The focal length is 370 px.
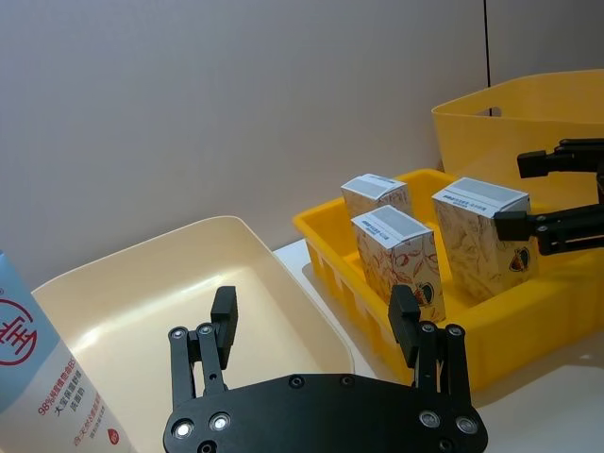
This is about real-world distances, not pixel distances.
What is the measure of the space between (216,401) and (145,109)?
1.218ft

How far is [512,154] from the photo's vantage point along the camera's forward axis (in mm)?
405

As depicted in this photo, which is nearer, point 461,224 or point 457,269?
point 461,224

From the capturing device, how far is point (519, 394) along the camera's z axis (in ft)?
0.791

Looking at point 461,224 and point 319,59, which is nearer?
point 461,224

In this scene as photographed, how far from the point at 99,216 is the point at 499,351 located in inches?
16.40

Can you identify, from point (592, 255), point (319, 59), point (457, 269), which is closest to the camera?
point (592, 255)

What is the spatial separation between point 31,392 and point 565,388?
12.42 inches

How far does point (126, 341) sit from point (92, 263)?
97 millimetres

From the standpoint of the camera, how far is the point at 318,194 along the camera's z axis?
1.702ft

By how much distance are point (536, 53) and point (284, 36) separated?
418 mm

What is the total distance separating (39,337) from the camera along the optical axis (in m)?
0.212

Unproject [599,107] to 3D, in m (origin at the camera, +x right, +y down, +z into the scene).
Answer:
(0.398, -0.161, 0.489)

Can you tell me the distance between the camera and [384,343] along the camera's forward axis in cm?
27.6

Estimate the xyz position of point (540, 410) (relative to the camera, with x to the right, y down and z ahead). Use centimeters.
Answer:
(14.9, 11.4, 22.9)

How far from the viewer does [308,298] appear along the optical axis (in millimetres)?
262

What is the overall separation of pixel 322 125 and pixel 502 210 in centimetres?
28.8

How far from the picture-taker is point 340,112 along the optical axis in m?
0.491

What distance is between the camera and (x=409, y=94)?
0.520m

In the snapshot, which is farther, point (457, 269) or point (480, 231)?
point (457, 269)

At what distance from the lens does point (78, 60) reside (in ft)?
1.218

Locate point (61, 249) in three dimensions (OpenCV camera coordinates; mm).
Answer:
(-274, 25, 421)

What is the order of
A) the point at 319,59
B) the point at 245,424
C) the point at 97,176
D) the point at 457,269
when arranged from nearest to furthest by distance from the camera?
the point at 245,424, the point at 457,269, the point at 97,176, the point at 319,59
